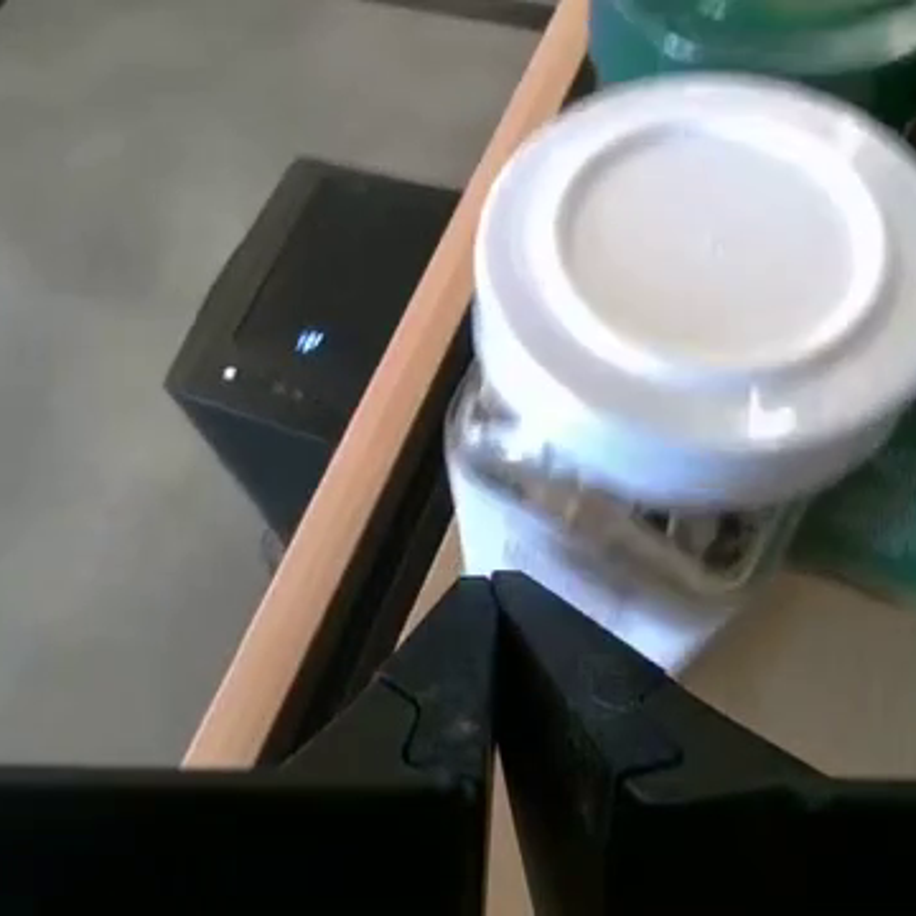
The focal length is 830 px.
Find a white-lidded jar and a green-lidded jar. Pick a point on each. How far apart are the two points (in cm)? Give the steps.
White-lidded jar: at (718, 258), depth ≈ 7.6 cm
Green-lidded jar: at (876, 49), depth ≈ 8.5 cm
Difference in the image plane ≈ 3.2 cm
Depth difference = 8.5 - 7.6 = 0.9 cm
Distance = √(difference in the image plane² + depth difference²) = √(3.2² + 0.9²) = 3.3 cm
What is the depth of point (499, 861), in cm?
15.3
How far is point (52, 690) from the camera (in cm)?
104.7
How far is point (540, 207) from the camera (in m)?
0.081
